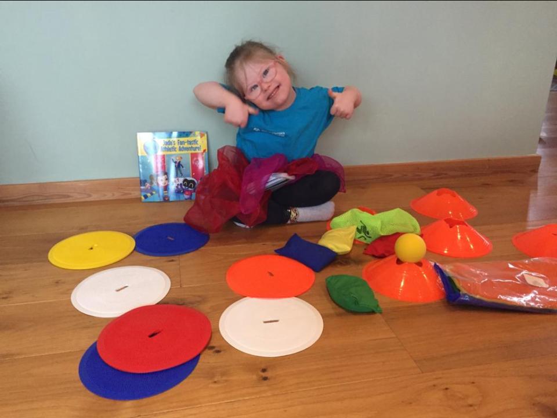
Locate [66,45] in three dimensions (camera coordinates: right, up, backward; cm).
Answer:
(-52, 40, -117)

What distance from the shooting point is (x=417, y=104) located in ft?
4.64

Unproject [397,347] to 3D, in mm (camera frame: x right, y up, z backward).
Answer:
(185, -215, -734)

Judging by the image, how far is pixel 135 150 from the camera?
51.1 inches

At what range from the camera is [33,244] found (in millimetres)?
1069

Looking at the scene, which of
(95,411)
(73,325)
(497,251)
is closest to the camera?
(95,411)

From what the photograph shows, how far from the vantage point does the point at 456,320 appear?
0.80 metres

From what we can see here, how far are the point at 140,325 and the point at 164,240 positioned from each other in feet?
1.09

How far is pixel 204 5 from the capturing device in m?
1.19

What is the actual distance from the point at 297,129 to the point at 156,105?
1.27ft

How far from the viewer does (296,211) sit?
1179mm

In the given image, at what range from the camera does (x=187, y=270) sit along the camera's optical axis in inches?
37.6

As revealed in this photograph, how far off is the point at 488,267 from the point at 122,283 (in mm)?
707

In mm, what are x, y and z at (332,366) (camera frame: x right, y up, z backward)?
(80, -231, -695)

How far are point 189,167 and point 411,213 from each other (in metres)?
0.62

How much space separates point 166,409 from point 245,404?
0.10 meters

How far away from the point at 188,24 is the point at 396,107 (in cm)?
64

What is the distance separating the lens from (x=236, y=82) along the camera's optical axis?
3.82 feet

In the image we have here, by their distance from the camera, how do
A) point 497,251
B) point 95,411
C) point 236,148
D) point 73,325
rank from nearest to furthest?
point 95,411
point 73,325
point 497,251
point 236,148

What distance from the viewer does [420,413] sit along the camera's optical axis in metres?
0.62

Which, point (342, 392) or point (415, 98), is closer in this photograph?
point (342, 392)

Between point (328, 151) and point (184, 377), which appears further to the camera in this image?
point (328, 151)

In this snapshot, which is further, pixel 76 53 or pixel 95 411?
pixel 76 53
